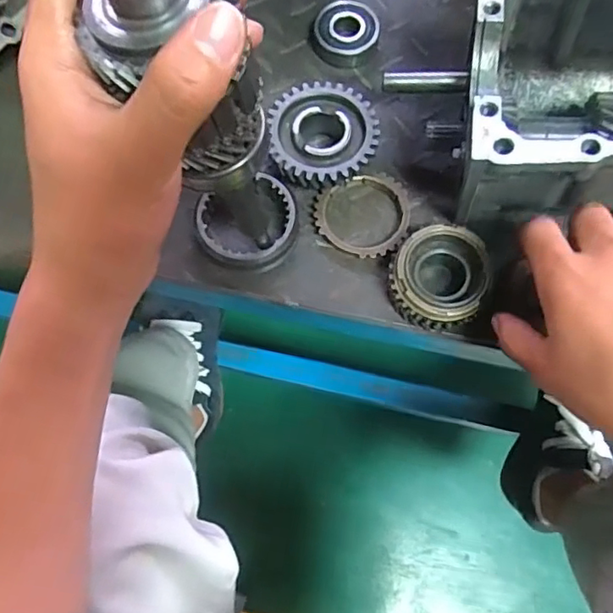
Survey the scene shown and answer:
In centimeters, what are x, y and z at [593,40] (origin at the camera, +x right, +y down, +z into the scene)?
(18.5, -17.2, 35.3)

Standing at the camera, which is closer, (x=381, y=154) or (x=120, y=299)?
(x=120, y=299)

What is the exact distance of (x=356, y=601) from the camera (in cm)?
98.0

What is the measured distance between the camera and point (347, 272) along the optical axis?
0.376 metres

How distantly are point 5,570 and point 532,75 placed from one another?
41.8 centimetres

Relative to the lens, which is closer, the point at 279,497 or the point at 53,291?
the point at 53,291

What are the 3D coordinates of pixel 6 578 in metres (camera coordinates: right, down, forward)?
(-0.124, 0.112, 0.227)

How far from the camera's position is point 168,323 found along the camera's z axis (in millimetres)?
716

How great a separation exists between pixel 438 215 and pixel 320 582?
0.837 m

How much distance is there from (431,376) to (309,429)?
31.7 cm

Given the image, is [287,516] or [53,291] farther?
[287,516]

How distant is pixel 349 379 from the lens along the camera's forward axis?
877mm

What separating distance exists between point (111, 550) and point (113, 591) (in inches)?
0.99

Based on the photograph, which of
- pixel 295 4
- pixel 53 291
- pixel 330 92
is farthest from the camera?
pixel 295 4

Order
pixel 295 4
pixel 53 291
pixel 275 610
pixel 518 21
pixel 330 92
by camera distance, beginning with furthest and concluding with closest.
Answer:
1. pixel 275 610
2. pixel 295 4
3. pixel 330 92
4. pixel 518 21
5. pixel 53 291

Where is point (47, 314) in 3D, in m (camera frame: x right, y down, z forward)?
(-0.100, 0.003, 0.212)

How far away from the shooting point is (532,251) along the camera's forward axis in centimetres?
28.3

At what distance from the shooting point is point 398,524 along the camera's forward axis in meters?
1.003

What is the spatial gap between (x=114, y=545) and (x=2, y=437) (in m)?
0.108

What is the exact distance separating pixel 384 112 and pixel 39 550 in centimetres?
35.8

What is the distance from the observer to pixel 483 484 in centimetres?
101.3

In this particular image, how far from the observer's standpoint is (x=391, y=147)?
40.9cm

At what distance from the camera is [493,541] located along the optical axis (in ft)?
3.283
